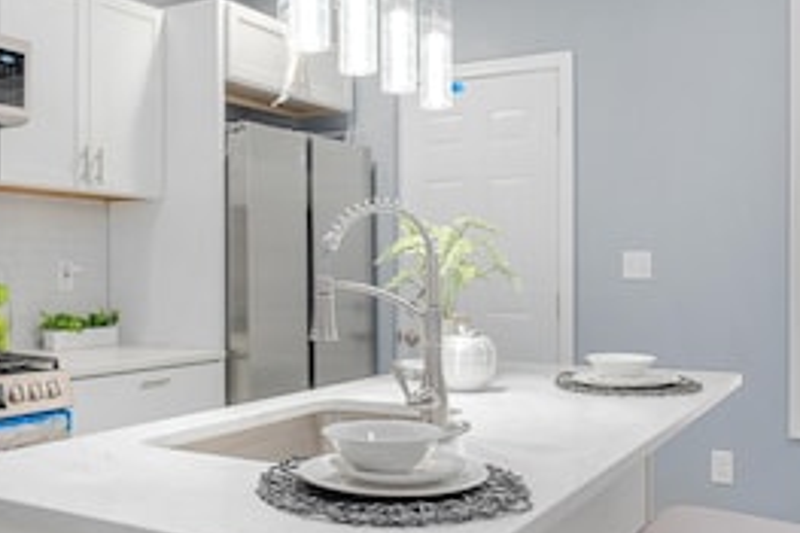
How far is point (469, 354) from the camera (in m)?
2.494
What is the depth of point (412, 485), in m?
1.363
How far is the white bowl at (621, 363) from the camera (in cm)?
255.5
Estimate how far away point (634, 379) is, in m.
2.515
